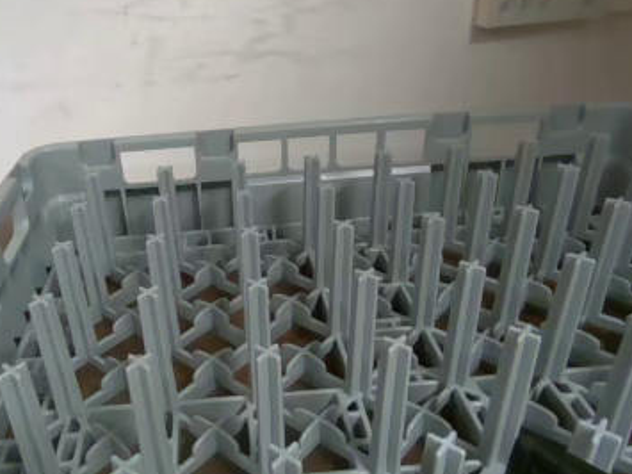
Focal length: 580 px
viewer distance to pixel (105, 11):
52.7 cm.
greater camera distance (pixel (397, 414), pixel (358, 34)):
Pixel (358, 34).
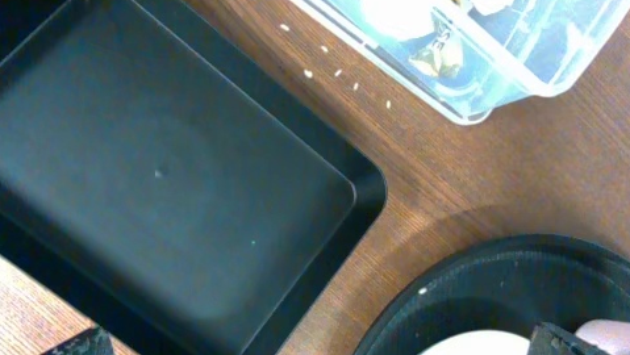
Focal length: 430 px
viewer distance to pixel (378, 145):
34.4 cm.
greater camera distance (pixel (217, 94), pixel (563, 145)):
Pixel (563, 145).
